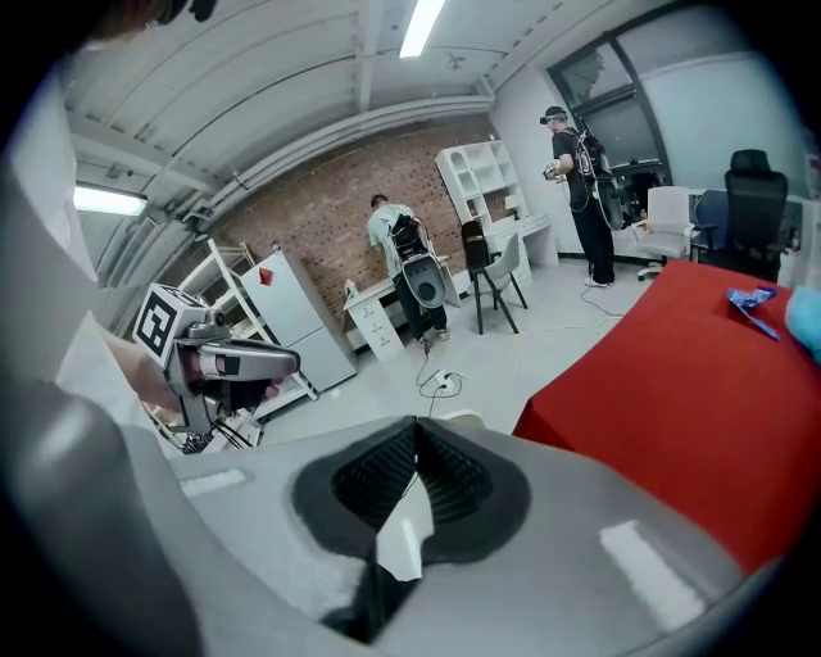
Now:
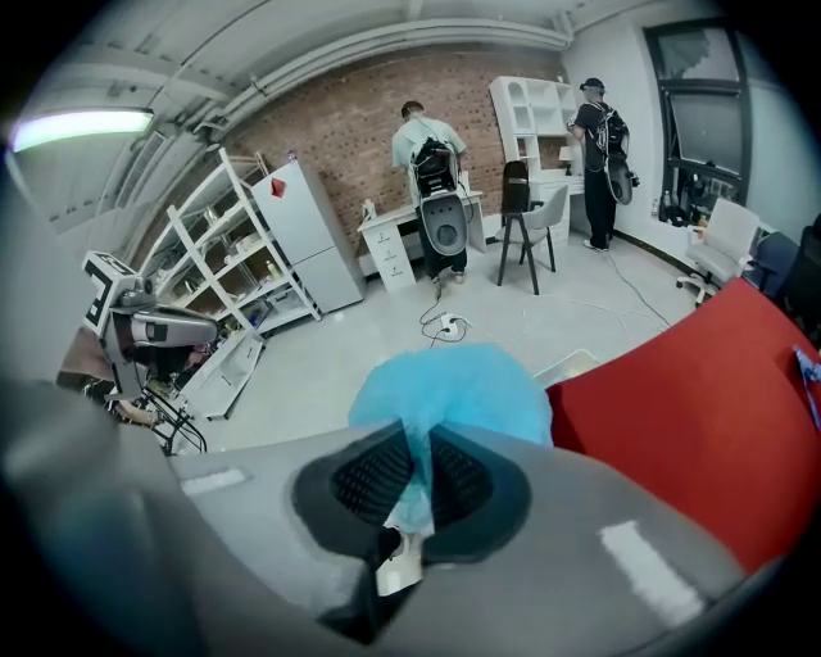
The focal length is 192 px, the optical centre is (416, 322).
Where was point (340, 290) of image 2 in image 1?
[333, 367]
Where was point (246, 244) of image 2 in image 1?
[238, 330]
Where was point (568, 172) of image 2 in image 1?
[517, 217]
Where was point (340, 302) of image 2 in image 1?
[335, 378]
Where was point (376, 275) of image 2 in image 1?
[365, 347]
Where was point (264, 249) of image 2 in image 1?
[256, 335]
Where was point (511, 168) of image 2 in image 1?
[467, 229]
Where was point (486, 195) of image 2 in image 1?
[451, 257]
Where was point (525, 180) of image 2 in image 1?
[481, 236]
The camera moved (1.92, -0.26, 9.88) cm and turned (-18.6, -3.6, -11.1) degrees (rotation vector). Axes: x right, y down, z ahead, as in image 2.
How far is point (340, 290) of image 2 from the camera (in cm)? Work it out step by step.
In image 1: (333, 367)
Lens distortion: small
Without the rotation = (333, 367) rotated by (18.6, 3.6, 11.1) degrees = (347, 289)
Disparity in x = 347 - 340 = 7 px, too small to triangulate
Estimated depth ≈ 194.6 cm
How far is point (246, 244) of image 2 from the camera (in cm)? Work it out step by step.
In image 1: (238, 330)
Lens distortion: too large to triangulate
Estimated depth ≈ 156.4 cm
